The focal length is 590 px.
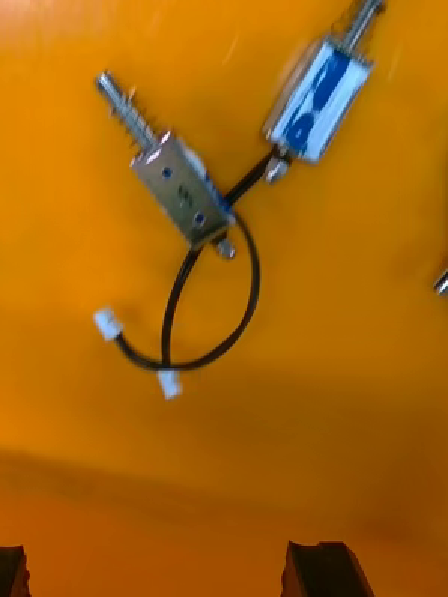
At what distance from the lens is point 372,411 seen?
209 millimetres

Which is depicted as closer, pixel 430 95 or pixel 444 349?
pixel 430 95

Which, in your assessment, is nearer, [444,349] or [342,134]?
[342,134]

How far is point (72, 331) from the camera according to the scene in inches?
7.29

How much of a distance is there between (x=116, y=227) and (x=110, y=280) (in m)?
0.017

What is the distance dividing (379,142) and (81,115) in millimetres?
85

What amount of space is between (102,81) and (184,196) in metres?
0.037

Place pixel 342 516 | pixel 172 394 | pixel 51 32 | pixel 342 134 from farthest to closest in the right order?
1. pixel 342 516
2. pixel 172 394
3. pixel 342 134
4. pixel 51 32

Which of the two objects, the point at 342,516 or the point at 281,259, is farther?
the point at 342,516

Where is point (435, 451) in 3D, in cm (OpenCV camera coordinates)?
(7.4, 5.4, 21.9)

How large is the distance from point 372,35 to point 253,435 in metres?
0.130

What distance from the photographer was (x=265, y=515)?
0.220m

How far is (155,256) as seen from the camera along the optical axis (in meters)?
0.179

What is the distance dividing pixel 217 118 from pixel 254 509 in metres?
0.139

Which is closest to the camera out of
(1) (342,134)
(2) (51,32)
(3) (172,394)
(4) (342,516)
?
(2) (51,32)

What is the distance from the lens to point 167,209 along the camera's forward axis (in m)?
0.157

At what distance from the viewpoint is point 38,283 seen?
177mm

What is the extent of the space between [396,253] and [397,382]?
0.152 feet

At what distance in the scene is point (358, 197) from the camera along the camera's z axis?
0.179 metres

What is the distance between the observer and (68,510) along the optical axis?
0.190m

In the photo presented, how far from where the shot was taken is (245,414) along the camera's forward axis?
204 mm

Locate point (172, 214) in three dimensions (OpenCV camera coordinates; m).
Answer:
(-0.014, -0.023, 0.158)

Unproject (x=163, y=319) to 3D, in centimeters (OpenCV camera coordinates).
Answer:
(-1.9, 0.7, 18.7)
